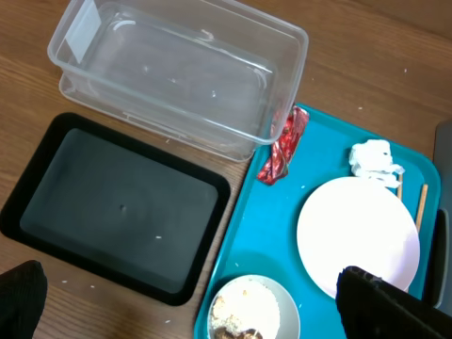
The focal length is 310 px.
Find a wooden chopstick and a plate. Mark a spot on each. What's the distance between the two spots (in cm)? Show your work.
Wooden chopstick: at (425, 186), depth ≈ 49.6 cm
Plate: at (356, 227), depth ≈ 46.8 cm
Gap across the image ≈ 14.2 cm
Depth gap = 49.6 − 46.8 = 2.8 cm
Total distance = √(gap across the image² + depth gap²) = √(14.2² + 2.8²) = 14.5 cm
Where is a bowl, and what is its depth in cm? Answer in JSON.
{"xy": [287, 323], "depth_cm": 40.5}
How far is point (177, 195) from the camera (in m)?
0.452
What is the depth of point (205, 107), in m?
0.489
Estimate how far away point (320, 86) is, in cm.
52.6
